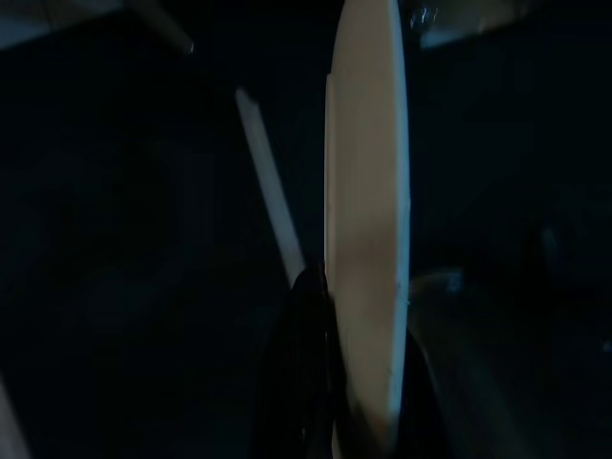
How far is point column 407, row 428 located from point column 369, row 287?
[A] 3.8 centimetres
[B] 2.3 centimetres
[B]
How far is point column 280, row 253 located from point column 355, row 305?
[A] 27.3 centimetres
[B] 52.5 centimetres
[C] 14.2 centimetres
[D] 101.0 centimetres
[B]
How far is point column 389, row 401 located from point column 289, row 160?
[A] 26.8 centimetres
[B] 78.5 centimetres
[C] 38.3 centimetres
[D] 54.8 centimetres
[D]
